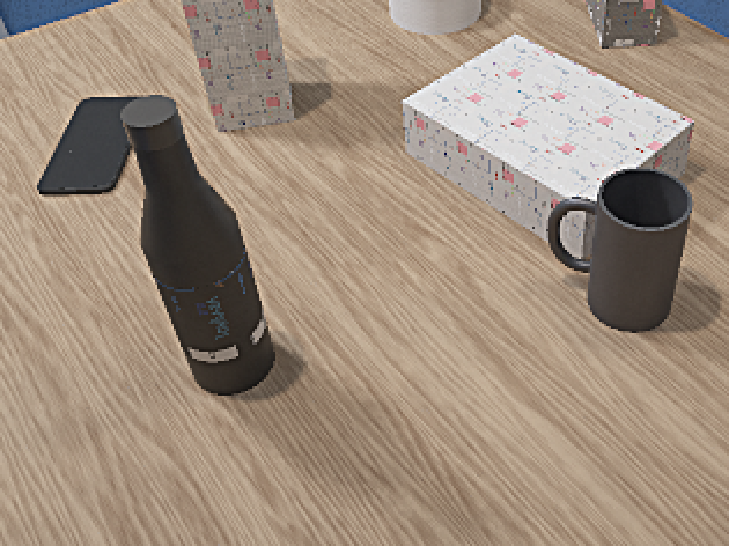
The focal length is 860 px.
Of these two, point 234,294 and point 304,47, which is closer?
point 234,294

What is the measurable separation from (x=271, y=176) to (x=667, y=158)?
1.178 ft

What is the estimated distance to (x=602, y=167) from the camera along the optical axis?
0.68 m

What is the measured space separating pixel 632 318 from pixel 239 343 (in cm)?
28.5

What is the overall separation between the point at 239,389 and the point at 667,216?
33.8 centimetres

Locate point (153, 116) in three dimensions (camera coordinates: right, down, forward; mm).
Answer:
(-115, -87, 499)

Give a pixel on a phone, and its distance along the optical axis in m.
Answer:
(89, 149), 0.854 m

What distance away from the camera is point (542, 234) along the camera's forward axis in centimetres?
71.8

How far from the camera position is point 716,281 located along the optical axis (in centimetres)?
66.8

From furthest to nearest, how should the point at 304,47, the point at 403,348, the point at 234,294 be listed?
the point at 304,47, the point at 403,348, the point at 234,294

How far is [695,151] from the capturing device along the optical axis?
0.78 metres

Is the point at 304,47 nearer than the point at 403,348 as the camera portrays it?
No

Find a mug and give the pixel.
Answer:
(630,253)

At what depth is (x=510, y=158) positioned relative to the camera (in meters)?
0.70

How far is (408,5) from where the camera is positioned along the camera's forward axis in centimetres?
94.1

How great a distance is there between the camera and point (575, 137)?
71.3cm

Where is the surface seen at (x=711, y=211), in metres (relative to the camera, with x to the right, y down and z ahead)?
(0.304, -0.052, 0.721)

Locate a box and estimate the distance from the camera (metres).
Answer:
(540, 135), 0.719 metres

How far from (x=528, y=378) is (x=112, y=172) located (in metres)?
0.43

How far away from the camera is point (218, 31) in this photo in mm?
787
